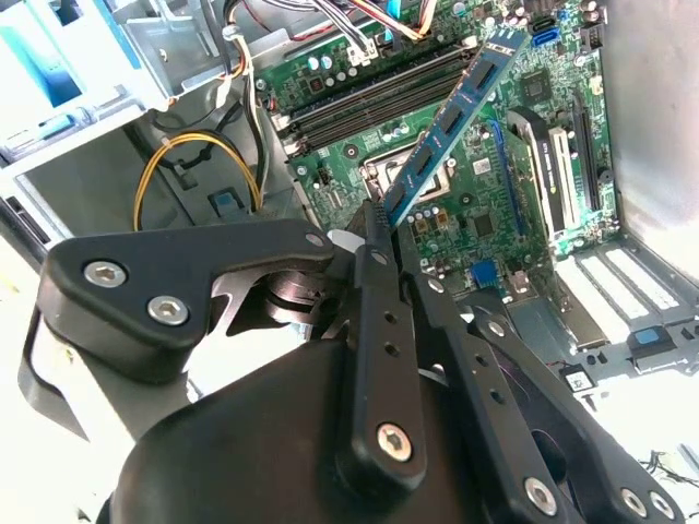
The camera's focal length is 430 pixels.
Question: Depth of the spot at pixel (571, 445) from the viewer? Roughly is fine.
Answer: I'd estimate 9 centimeters.

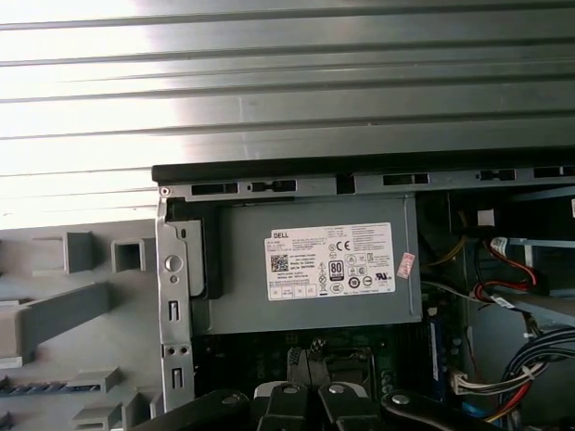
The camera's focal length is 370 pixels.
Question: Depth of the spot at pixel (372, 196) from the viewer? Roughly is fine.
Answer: I'd estimate 22 centimeters.

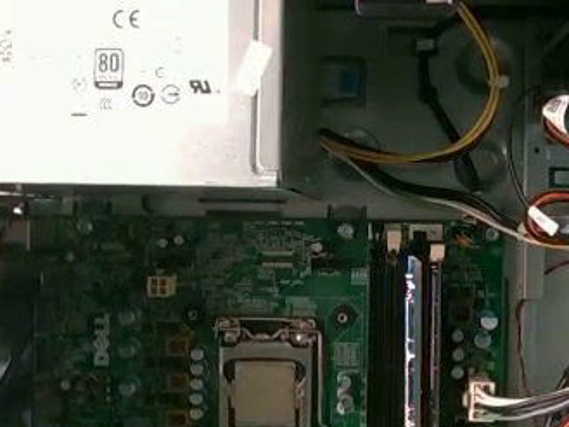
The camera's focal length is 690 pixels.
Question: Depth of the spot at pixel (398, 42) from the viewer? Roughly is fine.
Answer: I'd estimate 35 centimeters.

